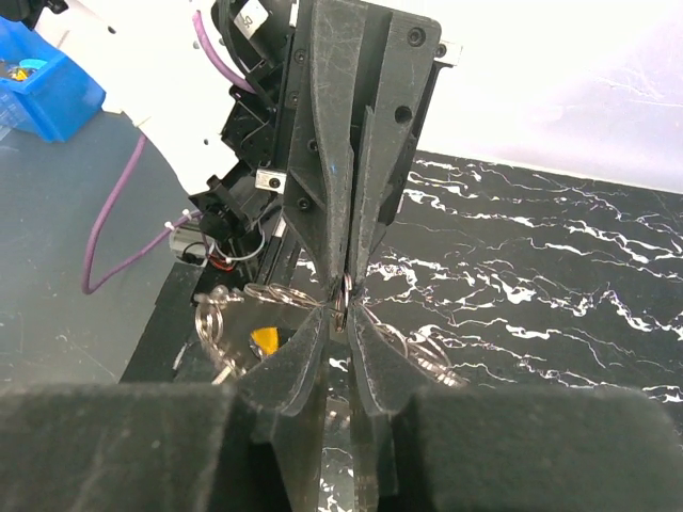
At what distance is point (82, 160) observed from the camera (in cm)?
65.7

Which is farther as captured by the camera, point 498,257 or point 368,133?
point 498,257

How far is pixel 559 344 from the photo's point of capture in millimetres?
502

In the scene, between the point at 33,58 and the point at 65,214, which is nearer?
the point at 65,214

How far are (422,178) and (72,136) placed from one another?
0.578 m

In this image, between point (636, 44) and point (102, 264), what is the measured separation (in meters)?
0.752

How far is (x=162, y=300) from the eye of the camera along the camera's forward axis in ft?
1.721

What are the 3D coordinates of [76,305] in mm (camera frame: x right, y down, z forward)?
(-332, 57, 518)

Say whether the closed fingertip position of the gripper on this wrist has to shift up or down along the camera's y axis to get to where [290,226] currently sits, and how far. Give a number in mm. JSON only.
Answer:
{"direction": "up", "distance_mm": 36}

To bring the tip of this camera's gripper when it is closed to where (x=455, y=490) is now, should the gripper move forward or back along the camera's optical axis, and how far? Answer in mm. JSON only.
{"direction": "back", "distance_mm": 115}

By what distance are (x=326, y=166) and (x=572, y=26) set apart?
1.786 ft

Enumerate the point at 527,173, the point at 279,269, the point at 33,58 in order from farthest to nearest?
the point at 33,58 > the point at 527,173 > the point at 279,269

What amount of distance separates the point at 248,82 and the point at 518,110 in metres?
0.503

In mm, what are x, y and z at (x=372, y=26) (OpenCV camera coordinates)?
(13, -99, 175)

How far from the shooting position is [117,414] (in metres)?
0.031

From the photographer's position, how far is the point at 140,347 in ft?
1.610

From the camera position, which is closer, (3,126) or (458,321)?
(458,321)

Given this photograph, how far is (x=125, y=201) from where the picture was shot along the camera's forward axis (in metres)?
0.613

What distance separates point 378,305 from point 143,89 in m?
0.343

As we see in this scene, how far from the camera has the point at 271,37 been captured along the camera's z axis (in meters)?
0.246

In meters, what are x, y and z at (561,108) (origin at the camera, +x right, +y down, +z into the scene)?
(0.331, -0.229, 0.624)

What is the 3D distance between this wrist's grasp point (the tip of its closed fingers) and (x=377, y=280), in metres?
0.401

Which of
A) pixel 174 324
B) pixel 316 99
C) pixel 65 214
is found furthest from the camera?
pixel 65 214

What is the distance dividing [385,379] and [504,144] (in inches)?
27.80

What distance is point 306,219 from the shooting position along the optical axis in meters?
0.200

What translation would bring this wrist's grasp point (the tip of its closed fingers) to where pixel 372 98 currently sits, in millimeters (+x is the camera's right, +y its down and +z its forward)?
(15, -89, 30)

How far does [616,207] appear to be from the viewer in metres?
0.623
